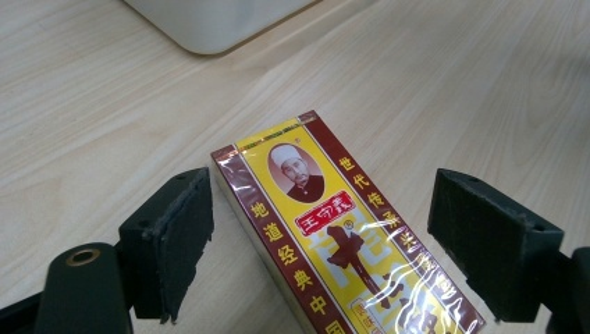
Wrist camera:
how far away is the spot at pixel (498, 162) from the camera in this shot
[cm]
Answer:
19.2
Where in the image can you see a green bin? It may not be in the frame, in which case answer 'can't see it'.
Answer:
can't see it
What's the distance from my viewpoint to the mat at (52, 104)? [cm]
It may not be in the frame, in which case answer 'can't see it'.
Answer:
can't see it
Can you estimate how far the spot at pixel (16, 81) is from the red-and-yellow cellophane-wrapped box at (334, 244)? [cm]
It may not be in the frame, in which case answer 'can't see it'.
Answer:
19.8
